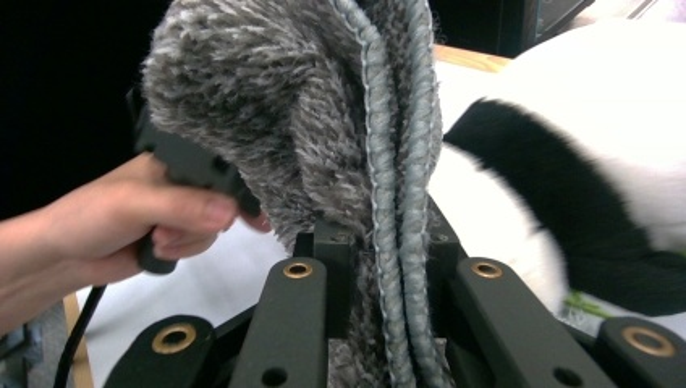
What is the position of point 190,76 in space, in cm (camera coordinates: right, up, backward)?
(-3.5, 2.7, -8.0)

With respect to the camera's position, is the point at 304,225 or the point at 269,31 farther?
the point at 304,225

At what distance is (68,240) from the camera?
0.199 meters

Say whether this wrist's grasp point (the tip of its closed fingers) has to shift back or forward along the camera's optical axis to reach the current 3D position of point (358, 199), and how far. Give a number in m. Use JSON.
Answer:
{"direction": "back", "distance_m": 0.032}

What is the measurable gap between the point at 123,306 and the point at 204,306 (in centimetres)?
9.7

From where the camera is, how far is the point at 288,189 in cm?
9.6

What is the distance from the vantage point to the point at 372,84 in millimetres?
71

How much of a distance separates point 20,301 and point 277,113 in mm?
242

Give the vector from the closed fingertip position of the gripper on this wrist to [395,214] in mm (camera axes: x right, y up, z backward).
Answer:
(2, 2, 40)

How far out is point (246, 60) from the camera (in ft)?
0.255

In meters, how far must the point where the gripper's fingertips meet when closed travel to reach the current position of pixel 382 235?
0.041

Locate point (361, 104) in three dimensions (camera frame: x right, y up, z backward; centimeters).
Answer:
(0.4, 2.0, -8.0)

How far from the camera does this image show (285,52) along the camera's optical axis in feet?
0.253

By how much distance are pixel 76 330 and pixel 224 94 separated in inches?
13.42

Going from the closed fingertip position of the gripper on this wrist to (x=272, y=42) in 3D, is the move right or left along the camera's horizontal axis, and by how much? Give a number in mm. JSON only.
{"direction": "left", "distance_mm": 24}

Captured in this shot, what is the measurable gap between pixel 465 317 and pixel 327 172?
42 mm

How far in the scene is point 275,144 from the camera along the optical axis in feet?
0.299

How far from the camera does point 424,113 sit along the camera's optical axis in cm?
7.1

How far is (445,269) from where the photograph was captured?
0.075 m

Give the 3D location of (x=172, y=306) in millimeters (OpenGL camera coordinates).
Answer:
(-158, -105, -325)

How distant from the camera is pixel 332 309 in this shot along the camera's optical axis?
77mm

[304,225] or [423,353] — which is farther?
[304,225]

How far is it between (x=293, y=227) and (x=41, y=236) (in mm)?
188

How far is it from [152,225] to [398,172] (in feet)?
0.568

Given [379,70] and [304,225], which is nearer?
[379,70]
